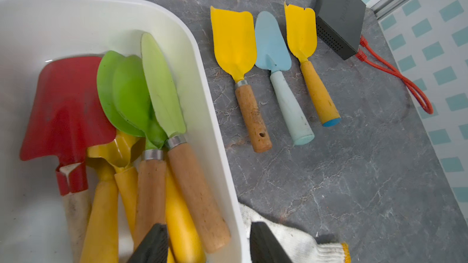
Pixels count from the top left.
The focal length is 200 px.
Across the image, toward the wooden handle at (261,142), which way does the red shovel at (69,125) need to go? Left or right? Right
If the gripper were moved 7.3 inches forward, would its fingertips pass beyond the wooden handle at (261,142)? Yes or no? Yes
Should the gripper be moved down or up in the picture so that it moves toward the red shovel at (69,125)? Up
Does pushing the gripper 2 inches ahead make its fingertips overshoot the red shovel at (69,125)? Yes or no? No
